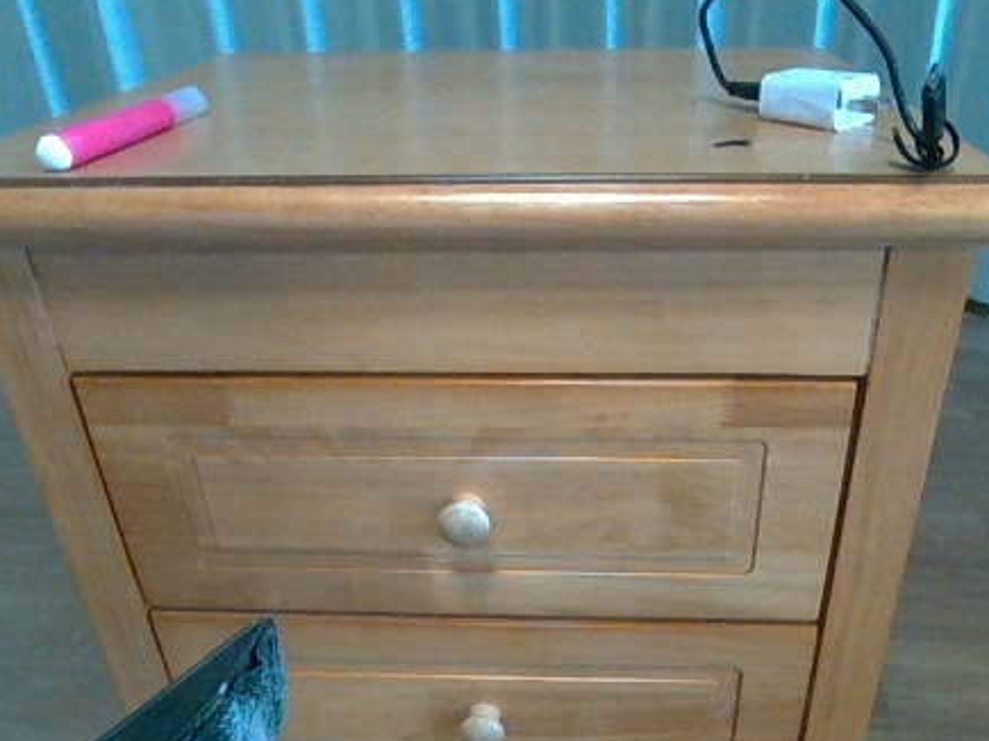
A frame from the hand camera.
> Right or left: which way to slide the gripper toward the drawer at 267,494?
left
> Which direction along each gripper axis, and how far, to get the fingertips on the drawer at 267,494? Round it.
6 inches to the left, 7 inches down, 12 inches forward
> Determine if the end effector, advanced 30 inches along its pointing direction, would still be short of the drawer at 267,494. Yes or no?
no
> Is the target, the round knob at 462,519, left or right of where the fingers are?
left
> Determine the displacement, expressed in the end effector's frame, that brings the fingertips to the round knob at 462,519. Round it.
2 inches to the left, 7 inches down, 11 inches forward
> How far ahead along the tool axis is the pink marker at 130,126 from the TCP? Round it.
14 inches
